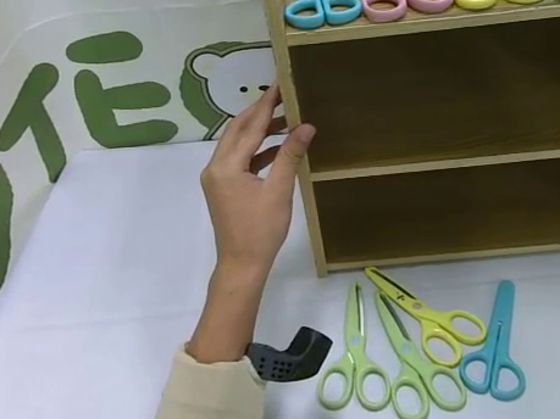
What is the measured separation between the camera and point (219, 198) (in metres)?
0.420

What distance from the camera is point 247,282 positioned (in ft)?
1.363

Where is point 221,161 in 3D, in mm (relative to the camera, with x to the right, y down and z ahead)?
(-43, -40, 423)

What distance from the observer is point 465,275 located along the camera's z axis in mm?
582

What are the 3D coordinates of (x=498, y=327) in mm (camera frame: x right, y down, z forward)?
(199, 118, 533)

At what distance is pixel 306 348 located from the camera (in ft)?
1.397

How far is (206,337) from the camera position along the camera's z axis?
0.411 meters

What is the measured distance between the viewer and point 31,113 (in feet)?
2.214

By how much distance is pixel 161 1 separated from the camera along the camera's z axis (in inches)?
25.06

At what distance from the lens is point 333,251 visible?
66.8cm

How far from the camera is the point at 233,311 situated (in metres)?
0.414
